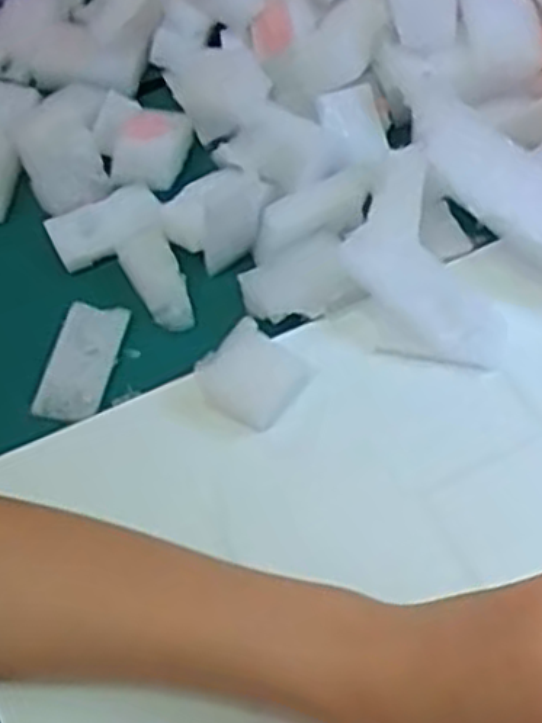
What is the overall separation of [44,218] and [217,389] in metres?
0.132

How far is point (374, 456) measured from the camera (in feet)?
1.320

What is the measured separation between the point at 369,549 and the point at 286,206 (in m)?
0.153

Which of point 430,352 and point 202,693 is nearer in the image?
point 202,693

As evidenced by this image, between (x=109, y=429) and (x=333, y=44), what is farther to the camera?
(x=333, y=44)

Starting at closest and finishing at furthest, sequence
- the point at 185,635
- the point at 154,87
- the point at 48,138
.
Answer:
the point at 185,635, the point at 48,138, the point at 154,87

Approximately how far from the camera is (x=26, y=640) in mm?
327

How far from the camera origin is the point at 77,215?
46.7 centimetres

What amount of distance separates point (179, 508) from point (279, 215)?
137 millimetres

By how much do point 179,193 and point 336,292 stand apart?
89 millimetres

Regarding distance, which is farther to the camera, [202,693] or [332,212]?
[332,212]

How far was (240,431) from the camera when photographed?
1.320ft

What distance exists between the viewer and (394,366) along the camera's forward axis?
41.6 centimetres

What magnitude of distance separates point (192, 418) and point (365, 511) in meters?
0.079

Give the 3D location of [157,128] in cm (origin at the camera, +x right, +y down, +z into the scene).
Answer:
(-5.5, -11.3, 48.0)

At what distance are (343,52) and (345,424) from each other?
0.612 ft

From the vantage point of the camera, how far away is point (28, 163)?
46.7 centimetres

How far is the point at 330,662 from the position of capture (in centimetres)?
30.7

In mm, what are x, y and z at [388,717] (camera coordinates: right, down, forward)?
(35, 105, 298)

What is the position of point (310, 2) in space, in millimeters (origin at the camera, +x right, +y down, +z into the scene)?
(19, -179, 493)

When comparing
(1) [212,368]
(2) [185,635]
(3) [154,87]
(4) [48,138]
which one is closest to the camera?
(2) [185,635]

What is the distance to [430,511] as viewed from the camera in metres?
0.399

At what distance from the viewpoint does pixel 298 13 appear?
49.6cm
